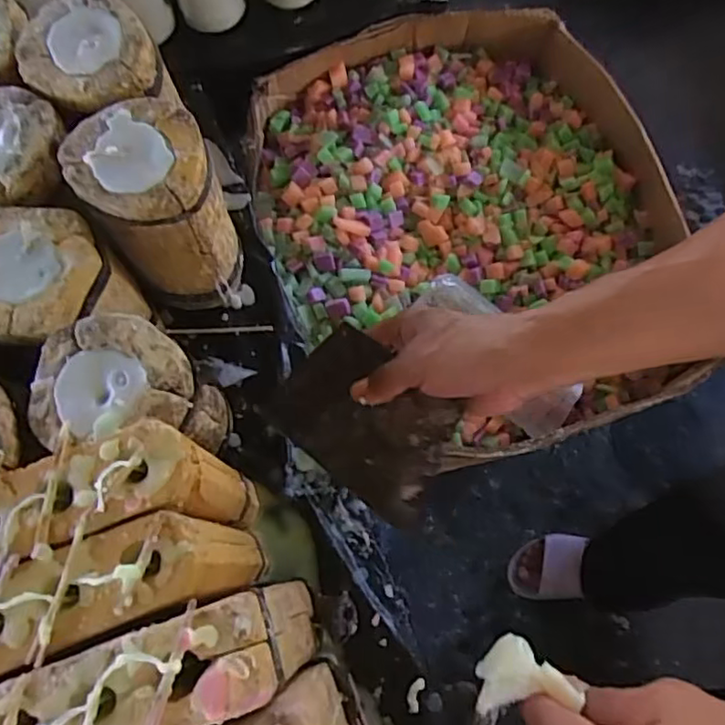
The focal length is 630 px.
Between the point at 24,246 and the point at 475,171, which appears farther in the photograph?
the point at 475,171

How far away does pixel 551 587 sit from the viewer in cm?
115.6

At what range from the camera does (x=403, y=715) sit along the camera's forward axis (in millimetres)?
458

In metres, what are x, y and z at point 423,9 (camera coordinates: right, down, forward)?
(0.063, -0.365, 0.657)

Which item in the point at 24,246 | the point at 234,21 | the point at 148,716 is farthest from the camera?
the point at 234,21

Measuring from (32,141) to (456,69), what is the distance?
0.47 meters

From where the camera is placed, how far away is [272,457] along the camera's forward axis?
52.1 centimetres

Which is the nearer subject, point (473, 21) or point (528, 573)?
point (473, 21)

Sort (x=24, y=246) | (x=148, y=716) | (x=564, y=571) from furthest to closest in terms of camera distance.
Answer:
(x=564, y=571), (x=24, y=246), (x=148, y=716)

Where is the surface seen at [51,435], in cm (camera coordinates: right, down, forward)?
(-18.3, 4.3, 37.4)

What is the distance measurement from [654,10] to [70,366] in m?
1.62

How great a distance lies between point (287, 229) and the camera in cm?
63.3

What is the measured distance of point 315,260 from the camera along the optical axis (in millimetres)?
623

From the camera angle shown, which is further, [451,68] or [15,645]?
[451,68]

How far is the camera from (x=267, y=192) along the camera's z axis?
0.65 meters

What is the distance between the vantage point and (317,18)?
0.63m

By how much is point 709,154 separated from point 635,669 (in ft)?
3.62

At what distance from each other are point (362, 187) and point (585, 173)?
0.23m

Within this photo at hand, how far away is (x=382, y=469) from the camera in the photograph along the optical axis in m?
0.45

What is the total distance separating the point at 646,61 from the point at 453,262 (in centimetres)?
117.7

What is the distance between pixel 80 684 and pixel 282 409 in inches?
9.31

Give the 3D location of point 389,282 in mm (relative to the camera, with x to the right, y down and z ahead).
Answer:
(27, -79, 627)

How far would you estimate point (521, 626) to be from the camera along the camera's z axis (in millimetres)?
1146
